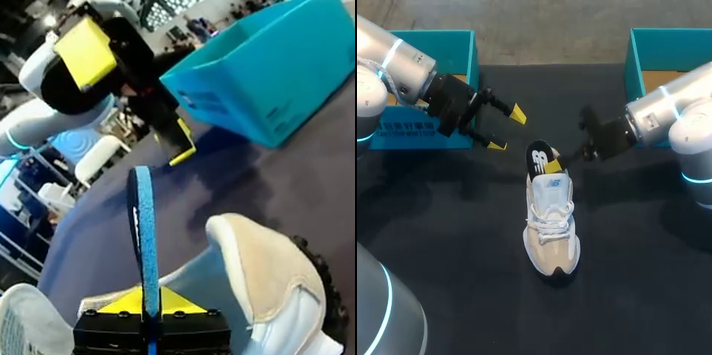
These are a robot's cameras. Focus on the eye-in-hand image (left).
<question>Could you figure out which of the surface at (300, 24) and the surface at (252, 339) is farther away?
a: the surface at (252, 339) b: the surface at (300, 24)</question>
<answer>b</answer>
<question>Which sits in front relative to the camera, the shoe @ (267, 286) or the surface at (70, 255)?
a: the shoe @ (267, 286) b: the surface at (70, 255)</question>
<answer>a</answer>
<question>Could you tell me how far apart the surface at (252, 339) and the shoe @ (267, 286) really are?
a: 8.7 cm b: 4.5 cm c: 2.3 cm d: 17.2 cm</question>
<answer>c</answer>
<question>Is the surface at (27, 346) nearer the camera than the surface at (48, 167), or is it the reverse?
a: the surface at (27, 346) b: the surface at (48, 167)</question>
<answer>a</answer>
